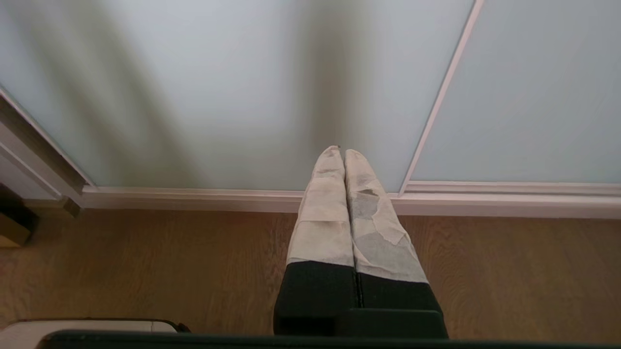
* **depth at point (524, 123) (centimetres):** 65.7
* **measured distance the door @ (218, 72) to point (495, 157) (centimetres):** 64.8
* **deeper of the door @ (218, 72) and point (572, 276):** point (572, 276)
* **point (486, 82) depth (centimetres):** 56.9
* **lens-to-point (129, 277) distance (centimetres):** 77.9
